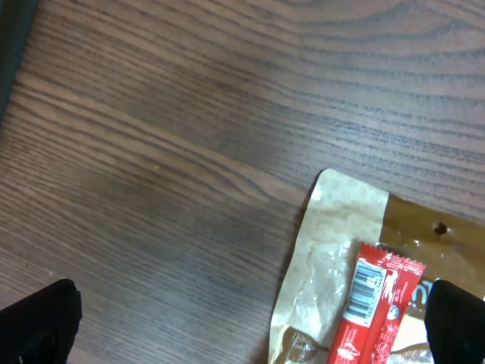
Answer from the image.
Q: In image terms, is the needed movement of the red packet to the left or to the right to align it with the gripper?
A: left
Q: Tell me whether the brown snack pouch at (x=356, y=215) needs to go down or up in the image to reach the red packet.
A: down
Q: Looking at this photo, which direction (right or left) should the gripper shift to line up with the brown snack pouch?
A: right
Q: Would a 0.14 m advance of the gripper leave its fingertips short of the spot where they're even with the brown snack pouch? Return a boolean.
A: False
